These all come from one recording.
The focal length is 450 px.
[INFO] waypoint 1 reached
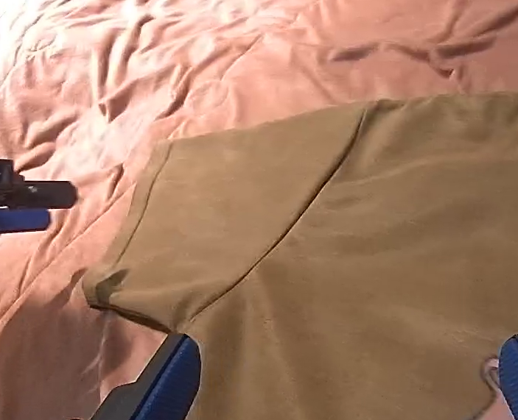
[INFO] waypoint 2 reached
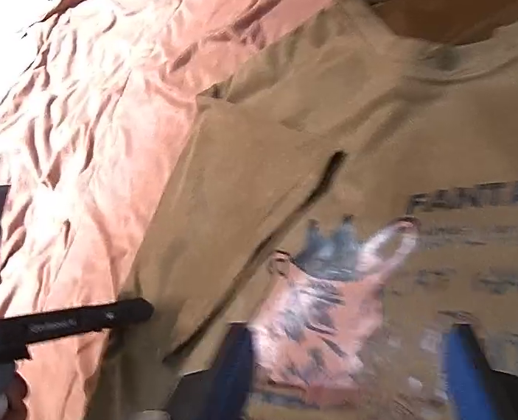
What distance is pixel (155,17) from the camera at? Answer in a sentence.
The distance between the lens and pixel (155,17) is 71.2 cm.
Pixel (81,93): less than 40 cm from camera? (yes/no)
no
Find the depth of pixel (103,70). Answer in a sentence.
The depth at pixel (103,70) is 70.0 cm.
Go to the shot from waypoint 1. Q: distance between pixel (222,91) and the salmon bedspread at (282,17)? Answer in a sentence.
Going straight from pixel (222,91) to the salmon bedspread at (282,17) covers 17.2 cm.
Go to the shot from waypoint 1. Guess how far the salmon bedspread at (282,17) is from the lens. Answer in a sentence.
From the lens, the salmon bedspread at (282,17) is about 56.9 cm away.
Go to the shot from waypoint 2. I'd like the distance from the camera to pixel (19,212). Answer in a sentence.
Pixel (19,212) appears at a camera distance of 60.2 cm.
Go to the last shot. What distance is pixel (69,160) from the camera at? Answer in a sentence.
The camera sees pixel (69,160) at a depth of 61.6 cm.
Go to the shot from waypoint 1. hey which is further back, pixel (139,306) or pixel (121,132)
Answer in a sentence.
Of the two, pixel (139,306) and pixel (121,132), the farther is pixel (121,132).
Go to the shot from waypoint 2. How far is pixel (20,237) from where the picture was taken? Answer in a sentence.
The picture puts pixel (20,237) at a depth of 59.3 cm.
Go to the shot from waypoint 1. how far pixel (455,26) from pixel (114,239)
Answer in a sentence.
The estimated distance from pixel (114,239) to pixel (455,26) is 41.0 cm.
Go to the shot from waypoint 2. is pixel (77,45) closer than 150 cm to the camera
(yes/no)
yes
